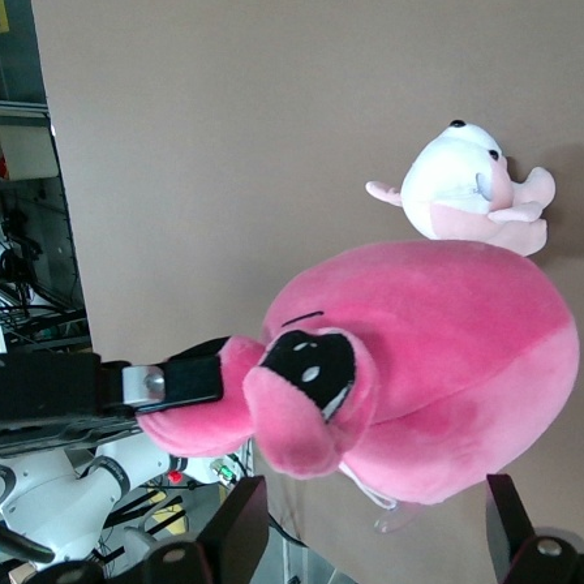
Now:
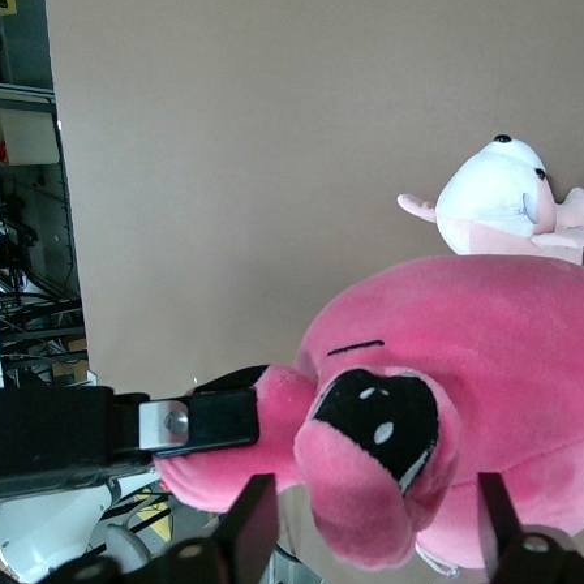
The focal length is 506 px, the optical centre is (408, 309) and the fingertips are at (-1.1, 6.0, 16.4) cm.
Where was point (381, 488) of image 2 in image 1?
[306, 413]
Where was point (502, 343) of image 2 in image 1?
[416, 308]
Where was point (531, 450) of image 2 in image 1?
[439, 392]
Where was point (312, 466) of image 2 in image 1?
[254, 399]
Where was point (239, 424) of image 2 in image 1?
[206, 383]
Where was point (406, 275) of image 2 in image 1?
[347, 258]
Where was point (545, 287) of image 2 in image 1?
[457, 263]
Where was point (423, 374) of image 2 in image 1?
[346, 332]
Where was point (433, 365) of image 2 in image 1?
[360, 327]
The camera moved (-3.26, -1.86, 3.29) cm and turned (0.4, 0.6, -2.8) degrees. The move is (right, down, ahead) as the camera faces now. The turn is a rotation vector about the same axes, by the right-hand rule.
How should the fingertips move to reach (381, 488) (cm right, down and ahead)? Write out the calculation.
Same point in image 1: (306, 413)
Lens distortion: small
Corrected for the turn = (306, 413) rotated by (-0.4, -0.6, 2.8) degrees = (295, 412)
Disparity in x = 295 − 381 = -86 px
Pixels from centre = 295 − 408 = -113 px
Depth = (focal length × move right − pixels from centre × move ahead) ÷ disparity = (506 × (-3.26) − (-113) × 3.29) ÷ (-86) = (-1649.56 − (-371.77)) ÷ (-86) = -1277.79 ÷ (-86) = 14.9 cm
Right of the camera = (x − centre x) × depth ÷ focal length = (381 − 408) × 14.9 ÷ 506 = -0.8 cm
Down from the camera = (y − centre y) × depth ÷ focal length = (488 − 309) × 14.9 ÷ 506 = 5.3 cm
From the fingertips = (right, down, depth) − fingertips = (-0.8, 5.3, 14.9) − (-1.1, 6.0, 16.4) = (0.3, -0.7, -1.5) cm
If I closed now, would that point be between the fingertips? yes
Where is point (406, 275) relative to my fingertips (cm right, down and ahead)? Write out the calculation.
Same point in image 1: (347, 258)
Lens distortion: small
Corrected for the turn = (347, 258) rotated by (-0.4, -0.6, 2.8) degrees = (344, 258)
Disparity in x = 344 − 406 = -62 px
Pixels from centre = 344 − 408 = -64 px
Depth = (focal length × move right − pixels from centre × move ahead) ÷ disparity = (506 × (-3.26) − (-64) × 3.29) ÷ (-62) = (-1649.56 − (-210.56)) ÷ (-62) = -1439 ÷ (-62) = 23.2 cm
Right of the camera = (x − centre x) × depth ÷ focal length = (406 − 408) × 23.2 ÷ 506 = -0.1 cm
Down from the camera = (y − centre y) × depth ÷ focal length = (275 − 309) × 23.2 ÷ 506 = -1.6 cm
From the fingertips = (right, down, depth) − fingertips = (-0.1, -1.6, 23.2) − (-1.1, 6.0, 16.4) = (1.0, -7.6, 6.8) cm
If I closed now, would that point be between the fingertips? no
